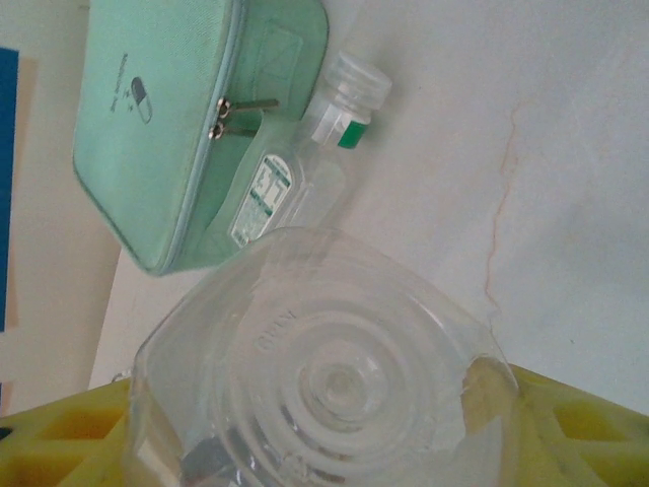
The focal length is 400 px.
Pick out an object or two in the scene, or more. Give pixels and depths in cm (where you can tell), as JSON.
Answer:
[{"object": "clear bottle", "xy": [325, 386]}, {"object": "mint green case", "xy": [172, 112], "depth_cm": 28.8}]

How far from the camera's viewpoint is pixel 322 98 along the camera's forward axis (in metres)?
0.250

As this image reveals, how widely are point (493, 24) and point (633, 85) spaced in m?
0.078

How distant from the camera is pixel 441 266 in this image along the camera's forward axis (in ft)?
0.834

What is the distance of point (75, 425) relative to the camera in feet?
0.213

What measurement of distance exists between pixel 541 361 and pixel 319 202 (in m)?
0.171

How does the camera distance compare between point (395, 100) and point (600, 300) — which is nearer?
point (600, 300)

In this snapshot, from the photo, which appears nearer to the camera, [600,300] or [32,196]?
[600,300]

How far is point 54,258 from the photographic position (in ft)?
1.822

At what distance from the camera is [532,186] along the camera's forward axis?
0.704 feet

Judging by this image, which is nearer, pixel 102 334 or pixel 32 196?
pixel 32 196

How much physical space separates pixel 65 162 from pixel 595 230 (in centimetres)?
54.1

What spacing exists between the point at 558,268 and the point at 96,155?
0.394 metres

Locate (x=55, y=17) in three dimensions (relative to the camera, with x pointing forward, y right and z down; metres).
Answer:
(0.386, -0.262, -0.221)

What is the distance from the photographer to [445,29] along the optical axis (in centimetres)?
23.7

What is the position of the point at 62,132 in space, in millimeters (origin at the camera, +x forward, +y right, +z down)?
(457, -302, -129)

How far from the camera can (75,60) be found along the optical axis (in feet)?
1.375

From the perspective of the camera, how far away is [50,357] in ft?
2.203
